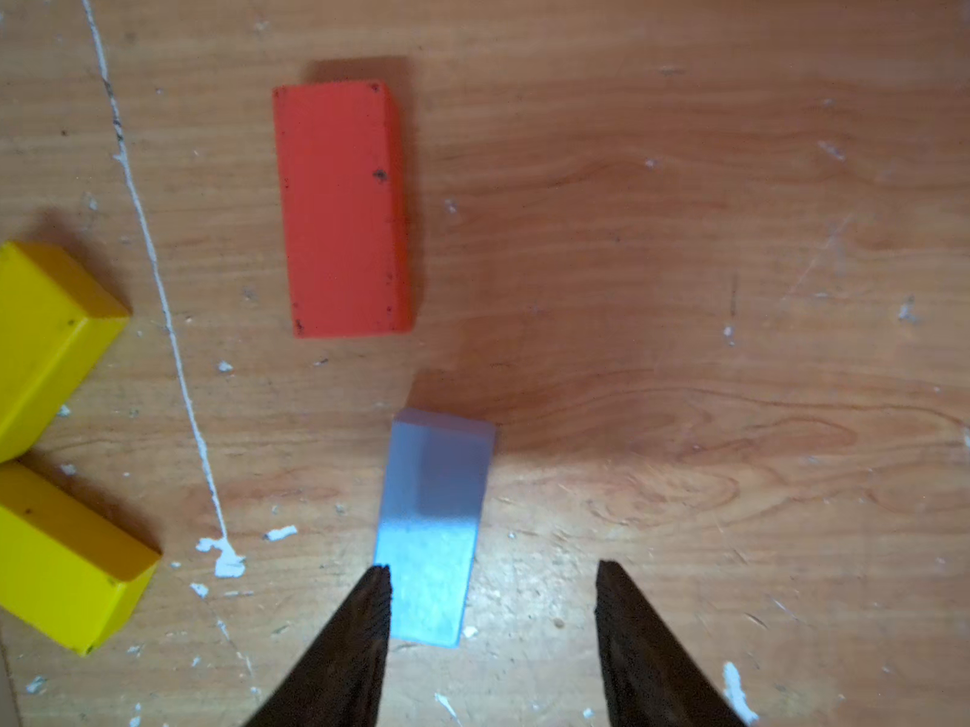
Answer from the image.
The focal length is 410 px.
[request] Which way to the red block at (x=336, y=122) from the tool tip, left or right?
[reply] Left.
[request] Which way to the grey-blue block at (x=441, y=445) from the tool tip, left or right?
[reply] Left.
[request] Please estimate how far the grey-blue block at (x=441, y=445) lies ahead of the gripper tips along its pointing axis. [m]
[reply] 0.028m.
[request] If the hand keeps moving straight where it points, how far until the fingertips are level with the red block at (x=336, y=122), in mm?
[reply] 56mm.
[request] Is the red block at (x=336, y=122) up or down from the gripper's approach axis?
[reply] Up.
